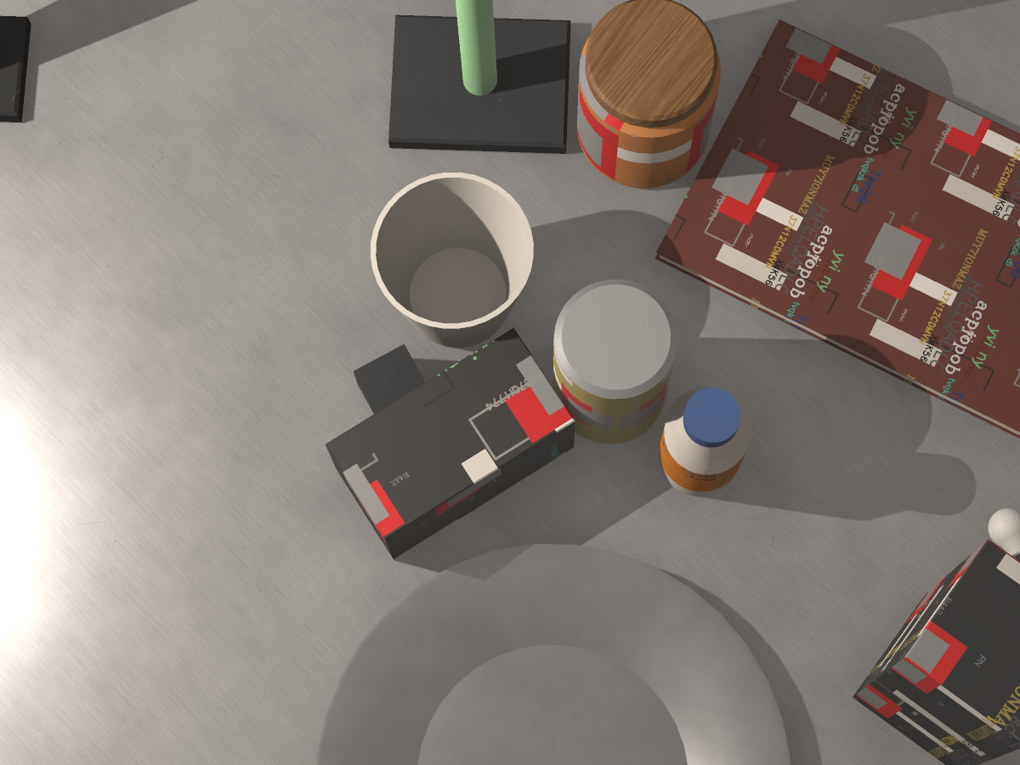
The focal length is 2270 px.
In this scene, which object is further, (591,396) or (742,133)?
(742,133)

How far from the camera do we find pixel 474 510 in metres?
1.309

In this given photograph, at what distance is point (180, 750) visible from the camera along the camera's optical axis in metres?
1.279

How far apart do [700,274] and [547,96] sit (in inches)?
5.56

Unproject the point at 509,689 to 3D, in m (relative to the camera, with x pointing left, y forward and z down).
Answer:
(0.000, 1.281, 0.173)

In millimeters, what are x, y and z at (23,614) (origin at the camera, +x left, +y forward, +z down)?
(278, 1299, 133)

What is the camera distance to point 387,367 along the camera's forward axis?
4.251 ft

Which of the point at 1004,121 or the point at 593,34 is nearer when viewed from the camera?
the point at 593,34

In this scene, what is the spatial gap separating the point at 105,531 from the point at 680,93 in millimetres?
413

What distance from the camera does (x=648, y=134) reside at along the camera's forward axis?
1.260 m

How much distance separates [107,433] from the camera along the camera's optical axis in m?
1.323

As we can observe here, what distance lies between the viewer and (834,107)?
1.350m

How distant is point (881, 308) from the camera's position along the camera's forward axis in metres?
1.321

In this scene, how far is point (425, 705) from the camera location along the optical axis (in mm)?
1277

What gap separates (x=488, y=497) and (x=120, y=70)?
0.347m

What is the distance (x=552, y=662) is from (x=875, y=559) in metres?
0.194
